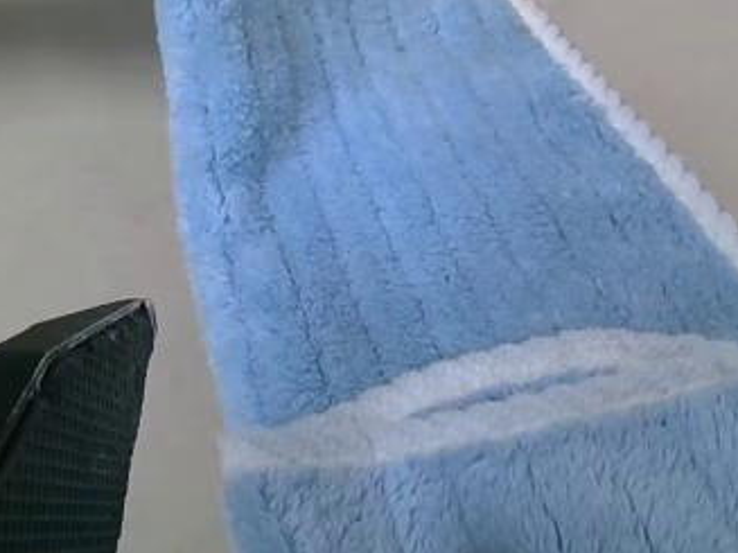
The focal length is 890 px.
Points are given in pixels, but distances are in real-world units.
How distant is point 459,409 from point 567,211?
6.5 centimetres

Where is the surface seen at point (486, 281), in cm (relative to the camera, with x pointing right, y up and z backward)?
(2.5, -0.1, -19.2)

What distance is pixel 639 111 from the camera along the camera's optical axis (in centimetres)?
23.6

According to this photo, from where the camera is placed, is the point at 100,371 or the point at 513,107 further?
the point at 513,107

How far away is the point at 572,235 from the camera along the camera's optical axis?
0.657 feet

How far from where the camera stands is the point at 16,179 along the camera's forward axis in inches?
9.85

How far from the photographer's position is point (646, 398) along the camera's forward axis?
0.159 meters

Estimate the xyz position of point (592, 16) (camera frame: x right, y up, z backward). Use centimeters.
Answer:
(6.8, 7.9, -26.8)

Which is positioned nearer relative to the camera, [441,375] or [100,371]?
[100,371]

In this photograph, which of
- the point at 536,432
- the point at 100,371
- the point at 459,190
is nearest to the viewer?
the point at 100,371

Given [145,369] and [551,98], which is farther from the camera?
[551,98]

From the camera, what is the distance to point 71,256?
226 mm

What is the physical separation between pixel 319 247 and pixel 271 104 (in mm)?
49

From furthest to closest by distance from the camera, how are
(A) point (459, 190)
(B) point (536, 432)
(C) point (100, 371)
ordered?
(A) point (459, 190) → (B) point (536, 432) → (C) point (100, 371)

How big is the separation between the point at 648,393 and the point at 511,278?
0.140ft

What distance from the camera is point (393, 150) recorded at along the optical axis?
222 mm

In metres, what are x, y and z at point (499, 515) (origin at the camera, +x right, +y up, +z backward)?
(0.022, -0.039, -0.147)

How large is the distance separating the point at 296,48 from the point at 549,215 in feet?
0.289

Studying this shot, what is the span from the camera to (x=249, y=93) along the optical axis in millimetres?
232

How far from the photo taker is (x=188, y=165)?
0.222 meters

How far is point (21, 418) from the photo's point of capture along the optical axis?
0.230 feet

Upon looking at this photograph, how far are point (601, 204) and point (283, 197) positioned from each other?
0.247 ft
